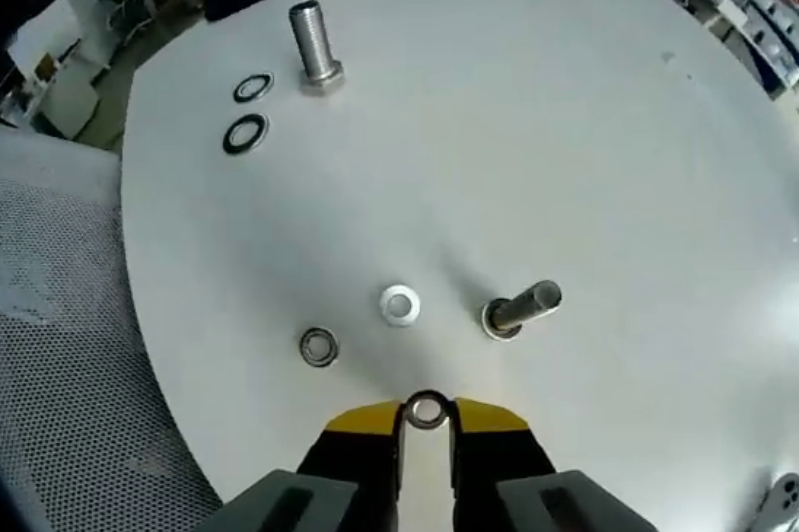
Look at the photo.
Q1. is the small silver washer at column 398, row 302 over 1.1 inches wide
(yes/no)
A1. No.

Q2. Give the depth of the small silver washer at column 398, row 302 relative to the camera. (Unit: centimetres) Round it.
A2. 14

